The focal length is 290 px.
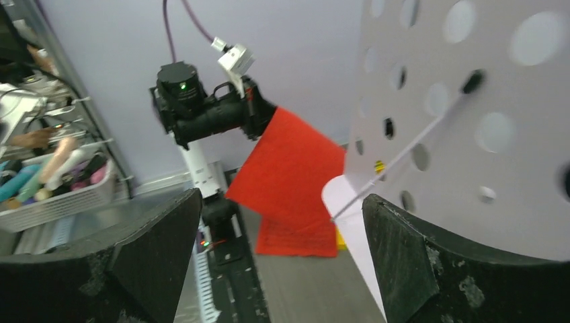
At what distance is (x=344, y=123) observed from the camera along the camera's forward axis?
113.2 cm

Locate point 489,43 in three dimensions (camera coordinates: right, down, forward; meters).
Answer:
(0.095, -0.056, 0.136)

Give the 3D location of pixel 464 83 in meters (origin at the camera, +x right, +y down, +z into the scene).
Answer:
(0.093, -0.041, 0.150)

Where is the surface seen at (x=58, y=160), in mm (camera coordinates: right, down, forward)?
(-678, -6, 857)

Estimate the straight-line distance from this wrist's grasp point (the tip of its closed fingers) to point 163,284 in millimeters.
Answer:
67

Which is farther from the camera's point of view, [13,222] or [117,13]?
[13,222]

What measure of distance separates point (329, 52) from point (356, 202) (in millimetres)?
735

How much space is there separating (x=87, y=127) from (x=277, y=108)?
1.920ft

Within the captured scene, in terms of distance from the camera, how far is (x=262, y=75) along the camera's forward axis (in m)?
0.900

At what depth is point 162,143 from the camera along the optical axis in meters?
0.924

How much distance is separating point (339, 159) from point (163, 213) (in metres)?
0.507

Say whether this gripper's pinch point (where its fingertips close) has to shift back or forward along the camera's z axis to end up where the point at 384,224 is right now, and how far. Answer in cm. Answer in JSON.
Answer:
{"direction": "back", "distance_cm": 3.3}

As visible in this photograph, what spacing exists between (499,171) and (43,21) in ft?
2.769

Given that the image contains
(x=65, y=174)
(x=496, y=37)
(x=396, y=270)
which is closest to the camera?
(x=396, y=270)

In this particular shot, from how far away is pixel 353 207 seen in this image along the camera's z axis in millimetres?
301

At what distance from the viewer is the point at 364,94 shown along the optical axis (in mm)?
259

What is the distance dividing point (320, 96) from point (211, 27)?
423 millimetres

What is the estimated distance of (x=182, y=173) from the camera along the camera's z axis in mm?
996

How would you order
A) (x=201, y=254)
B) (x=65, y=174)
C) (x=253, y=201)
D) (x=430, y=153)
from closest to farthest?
(x=430, y=153), (x=253, y=201), (x=201, y=254), (x=65, y=174)

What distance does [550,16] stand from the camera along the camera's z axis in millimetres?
111

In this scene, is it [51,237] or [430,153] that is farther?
[51,237]

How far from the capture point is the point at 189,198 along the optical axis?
0.429 feet

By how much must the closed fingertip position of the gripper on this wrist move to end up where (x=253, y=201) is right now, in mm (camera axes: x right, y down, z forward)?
(-65, 62, 438)

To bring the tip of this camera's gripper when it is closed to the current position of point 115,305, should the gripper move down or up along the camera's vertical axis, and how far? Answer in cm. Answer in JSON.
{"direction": "down", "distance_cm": 2.0}

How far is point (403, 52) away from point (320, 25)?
2.442ft

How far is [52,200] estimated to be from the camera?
2.594 feet

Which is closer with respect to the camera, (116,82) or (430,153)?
(430,153)
